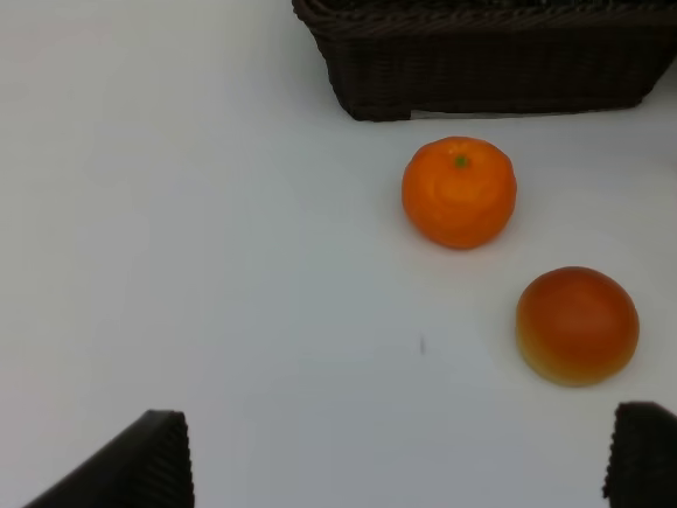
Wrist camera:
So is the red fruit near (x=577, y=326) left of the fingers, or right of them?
Right!
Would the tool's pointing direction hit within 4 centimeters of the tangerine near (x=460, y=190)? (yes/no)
no
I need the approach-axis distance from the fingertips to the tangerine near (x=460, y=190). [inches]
It's 11.5 inches.
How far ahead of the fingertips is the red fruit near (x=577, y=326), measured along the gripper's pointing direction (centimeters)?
Approx. 21.0 centimeters.
